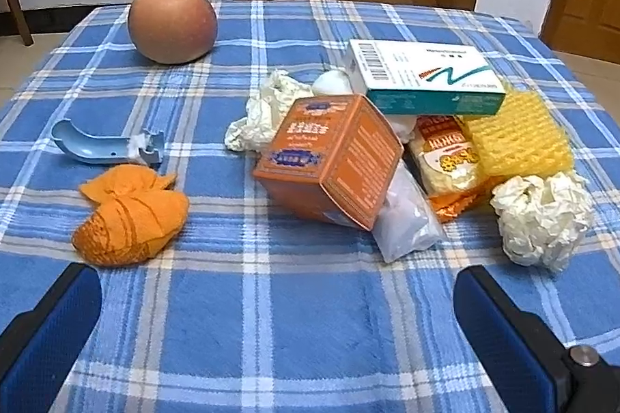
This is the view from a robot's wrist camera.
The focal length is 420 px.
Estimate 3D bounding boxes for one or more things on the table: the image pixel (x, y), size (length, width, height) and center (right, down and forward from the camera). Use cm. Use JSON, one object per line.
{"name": "clear plastic bag", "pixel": [406, 222], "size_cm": [3.9, 3.3, 3.0], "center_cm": [4.3, 0.7, 20.7]}

